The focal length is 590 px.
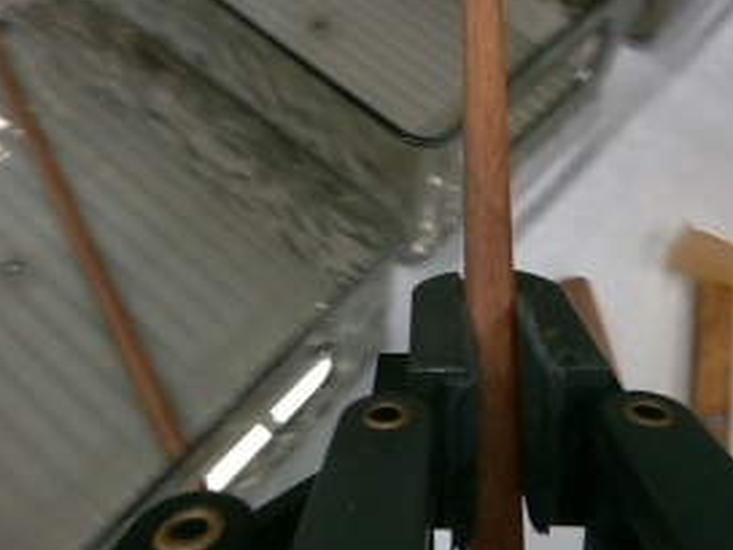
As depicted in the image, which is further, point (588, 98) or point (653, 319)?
point (588, 98)

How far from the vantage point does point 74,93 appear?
11.08 inches

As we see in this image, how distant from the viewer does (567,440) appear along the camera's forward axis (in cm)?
7.2

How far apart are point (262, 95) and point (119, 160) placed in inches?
3.08

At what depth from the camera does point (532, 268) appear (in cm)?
23.8

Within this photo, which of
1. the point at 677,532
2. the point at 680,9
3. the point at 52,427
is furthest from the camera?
the point at 680,9

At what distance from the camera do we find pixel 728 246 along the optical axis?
22.4 centimetres

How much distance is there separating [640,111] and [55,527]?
11.70 inches

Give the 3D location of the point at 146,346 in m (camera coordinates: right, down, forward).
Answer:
(-0.079, 0.026, 0.222)

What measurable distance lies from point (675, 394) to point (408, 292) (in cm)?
11.1

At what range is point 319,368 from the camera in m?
0.170

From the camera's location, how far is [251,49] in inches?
8.09

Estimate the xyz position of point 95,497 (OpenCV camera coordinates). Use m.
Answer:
(-0.086, 0.072, 0.197)

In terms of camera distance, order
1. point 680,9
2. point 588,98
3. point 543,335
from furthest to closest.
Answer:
point 680,9, point 588,98, point 543,335

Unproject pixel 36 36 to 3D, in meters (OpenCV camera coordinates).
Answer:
(-0.154, -0.112, 0.295)

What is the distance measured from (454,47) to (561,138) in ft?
0.250

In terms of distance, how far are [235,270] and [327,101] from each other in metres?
0.081

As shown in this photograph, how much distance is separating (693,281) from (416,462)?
21.9cm

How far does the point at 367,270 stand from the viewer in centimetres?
15.3

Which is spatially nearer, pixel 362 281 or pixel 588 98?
pixel 362 281

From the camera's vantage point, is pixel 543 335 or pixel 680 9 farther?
pixel 680 9

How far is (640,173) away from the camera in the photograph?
26.2cm

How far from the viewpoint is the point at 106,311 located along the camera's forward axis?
22.5 centimetres
